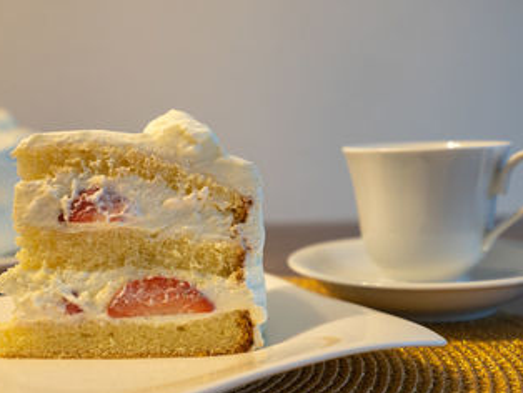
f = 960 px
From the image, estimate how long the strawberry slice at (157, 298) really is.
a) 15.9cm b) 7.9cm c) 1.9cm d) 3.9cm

d

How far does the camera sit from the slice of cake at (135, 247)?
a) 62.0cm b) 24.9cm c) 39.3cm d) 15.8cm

c

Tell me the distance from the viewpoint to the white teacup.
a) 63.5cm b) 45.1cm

b

